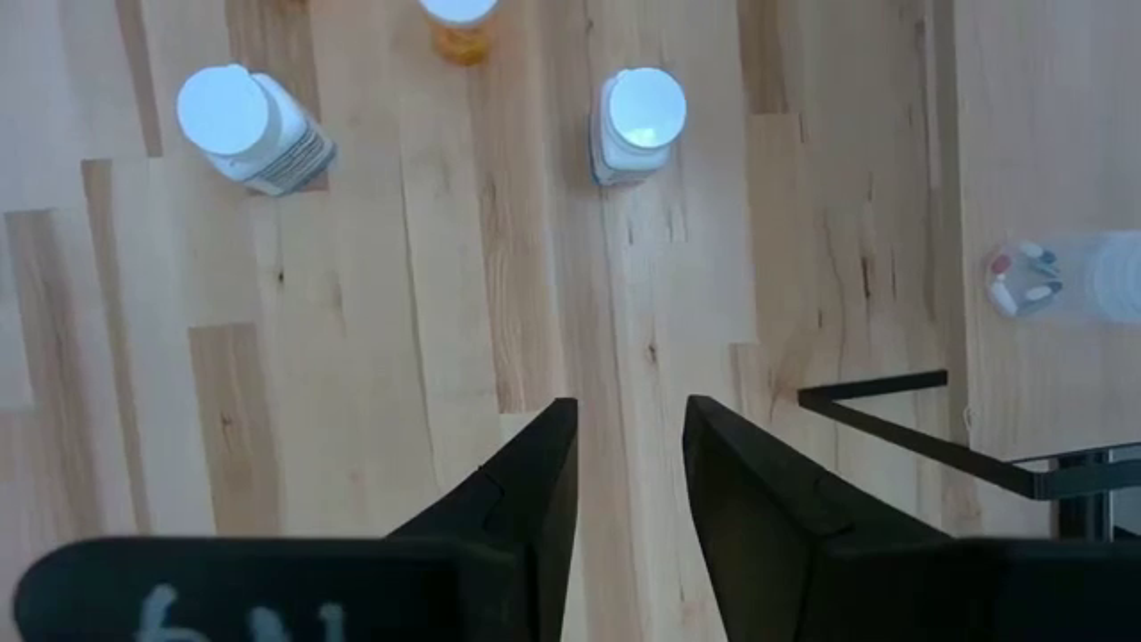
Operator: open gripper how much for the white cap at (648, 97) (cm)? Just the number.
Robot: 3.8
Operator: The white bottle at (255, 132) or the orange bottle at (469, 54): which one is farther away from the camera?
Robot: orange bottle
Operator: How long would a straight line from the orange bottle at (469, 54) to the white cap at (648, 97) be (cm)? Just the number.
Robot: 12.1
